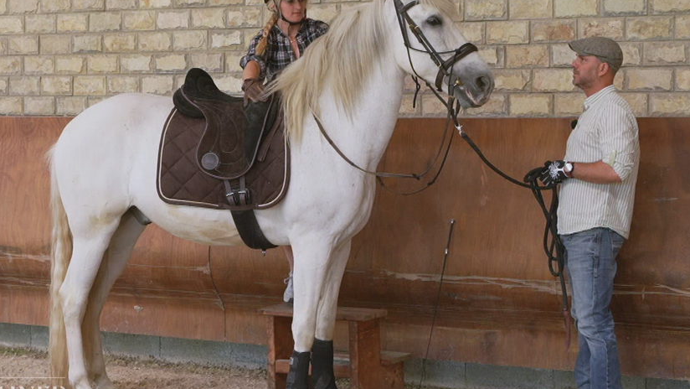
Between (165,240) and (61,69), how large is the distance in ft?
7.58

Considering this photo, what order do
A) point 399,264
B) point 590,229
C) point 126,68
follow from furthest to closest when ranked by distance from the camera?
point 126,68
point 399,264
point 590,229

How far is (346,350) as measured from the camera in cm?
523

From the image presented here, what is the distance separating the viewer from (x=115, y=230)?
4.76 metres

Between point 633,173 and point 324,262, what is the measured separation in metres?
1.28

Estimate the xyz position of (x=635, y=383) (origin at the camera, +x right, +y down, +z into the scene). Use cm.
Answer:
(132, 86, 476)

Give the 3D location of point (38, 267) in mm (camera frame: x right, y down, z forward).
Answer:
(-1715, 410, 5723)

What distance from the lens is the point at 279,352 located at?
478 centimetres

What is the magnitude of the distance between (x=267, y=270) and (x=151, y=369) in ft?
3.06

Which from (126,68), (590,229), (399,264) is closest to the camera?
(590,229)

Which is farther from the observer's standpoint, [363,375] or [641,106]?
[641,106]

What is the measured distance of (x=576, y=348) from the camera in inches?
184

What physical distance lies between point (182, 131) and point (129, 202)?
1.40 feet

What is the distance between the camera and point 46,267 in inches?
224

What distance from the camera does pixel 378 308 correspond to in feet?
16.8

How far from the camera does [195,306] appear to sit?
553 centimetres

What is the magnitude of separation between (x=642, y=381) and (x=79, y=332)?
257 centimetres

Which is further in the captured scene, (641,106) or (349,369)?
(641,106)

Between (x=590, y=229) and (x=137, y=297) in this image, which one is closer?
(x=590, y=229)

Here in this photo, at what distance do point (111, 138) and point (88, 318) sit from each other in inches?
34.9

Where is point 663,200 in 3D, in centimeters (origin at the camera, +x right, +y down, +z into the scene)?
(137, 3, 449)

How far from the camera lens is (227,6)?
265 inches

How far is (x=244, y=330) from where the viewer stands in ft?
17.7
